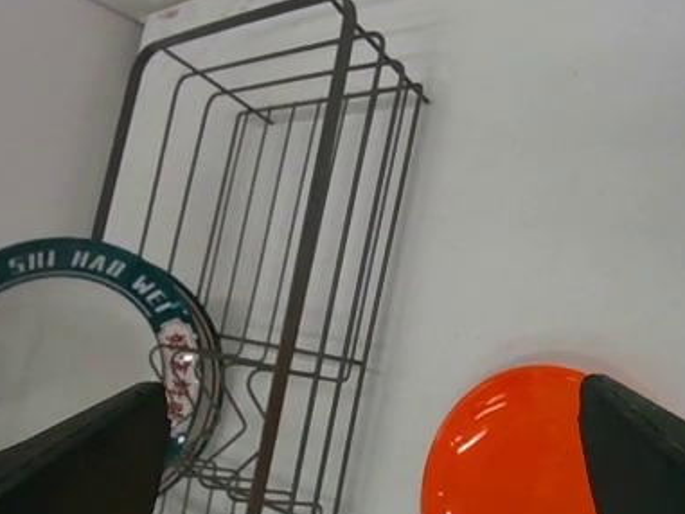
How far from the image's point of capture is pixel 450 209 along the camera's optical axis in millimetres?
465

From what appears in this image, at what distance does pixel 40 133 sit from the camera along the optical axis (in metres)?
0.832

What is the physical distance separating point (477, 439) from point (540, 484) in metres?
0.044

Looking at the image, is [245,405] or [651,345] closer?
[651,345]

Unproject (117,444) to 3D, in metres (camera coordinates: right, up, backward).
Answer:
(-0.038, -0.032, -0.123)

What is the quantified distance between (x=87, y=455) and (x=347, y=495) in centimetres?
38.1

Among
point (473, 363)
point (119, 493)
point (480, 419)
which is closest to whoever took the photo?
point (119, 493)

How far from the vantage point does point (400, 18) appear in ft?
1.792

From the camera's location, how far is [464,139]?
471 millimetres

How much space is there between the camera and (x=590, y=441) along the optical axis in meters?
0.134

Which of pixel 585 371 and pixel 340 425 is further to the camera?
pixel 340 425

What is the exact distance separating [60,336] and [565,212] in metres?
0.331

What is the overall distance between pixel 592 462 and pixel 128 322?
39.3 centimetres

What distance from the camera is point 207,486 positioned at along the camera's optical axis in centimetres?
55.6

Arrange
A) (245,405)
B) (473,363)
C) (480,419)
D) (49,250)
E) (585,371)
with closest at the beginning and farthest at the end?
(585,371) < (480,419) < (473,363) < (49,250) < (245,405)

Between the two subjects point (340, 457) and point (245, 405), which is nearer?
point (340, 457)

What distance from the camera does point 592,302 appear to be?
37.8 centimetres

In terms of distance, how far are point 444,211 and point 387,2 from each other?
0.193 meters

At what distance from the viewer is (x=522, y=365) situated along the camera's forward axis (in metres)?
0.400

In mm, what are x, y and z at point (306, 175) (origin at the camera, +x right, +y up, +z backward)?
(-28, 65, -579)

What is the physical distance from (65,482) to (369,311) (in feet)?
1.295

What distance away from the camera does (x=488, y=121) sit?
46.1 cm

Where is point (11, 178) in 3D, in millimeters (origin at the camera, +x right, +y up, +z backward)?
(-362, 85, -813)
